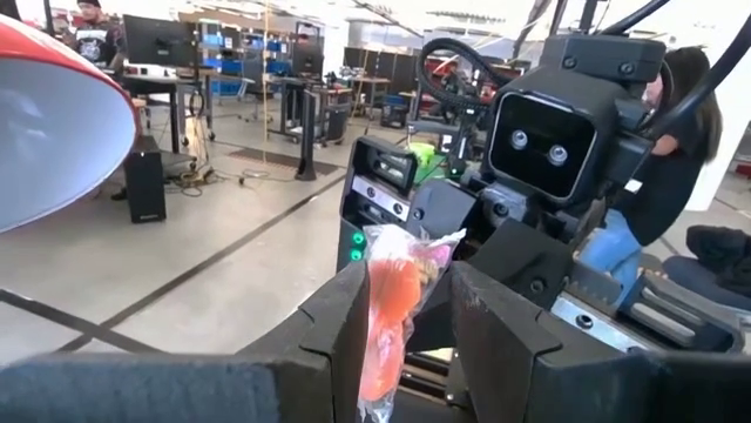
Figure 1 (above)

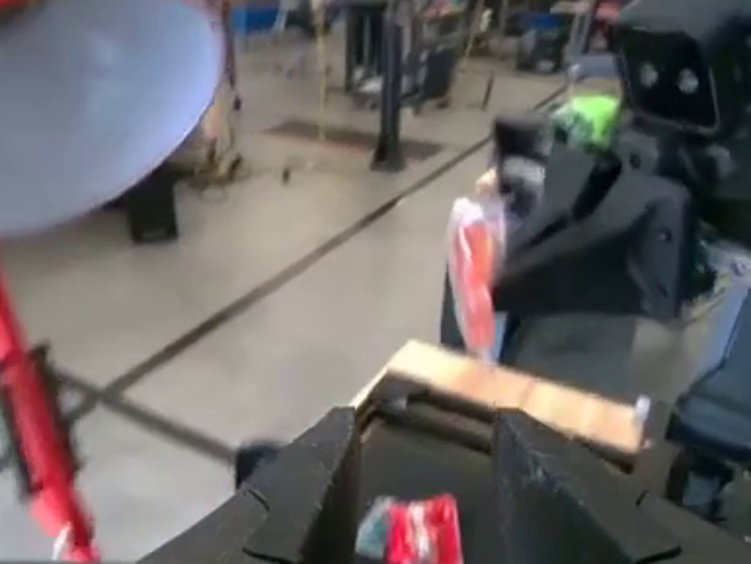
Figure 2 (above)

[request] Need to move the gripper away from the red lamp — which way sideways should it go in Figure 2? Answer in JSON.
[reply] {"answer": "right"}
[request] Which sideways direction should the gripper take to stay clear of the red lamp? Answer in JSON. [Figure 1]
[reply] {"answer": "right"}
